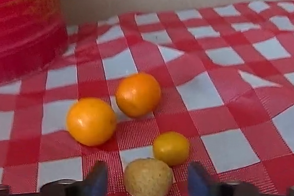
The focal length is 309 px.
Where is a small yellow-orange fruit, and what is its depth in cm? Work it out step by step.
Location: (171, 148)
Opposite edges: (155, 139), (188, 157)
Apparent size = sqrt((188 - 155)**2 + (157 - 139)**2) = 38 px
Real size ~ 2.3 cm
Depth = focal length * real size / apparent size = 309 * 2.3 / 38 = 18.7 cm
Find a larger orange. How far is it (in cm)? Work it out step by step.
Location: (91, 121)
Opposite edges: (68, 110), (114, 133)
Apparent size = sqrt((114 - 68)**2 + (133 - 110)**2) = 51 px
Real size ~ 3.4 cm
Depth = focal length * real size / apparent size = 309 * 3.4 / 51 = 20.6 cm
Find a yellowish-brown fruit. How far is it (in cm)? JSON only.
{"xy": [148, 179], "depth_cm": 15.5}
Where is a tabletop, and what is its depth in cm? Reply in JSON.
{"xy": [292, 98], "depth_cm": 21.2}
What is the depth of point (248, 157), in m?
0.188
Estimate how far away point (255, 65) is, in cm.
28.3
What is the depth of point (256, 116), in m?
0.218
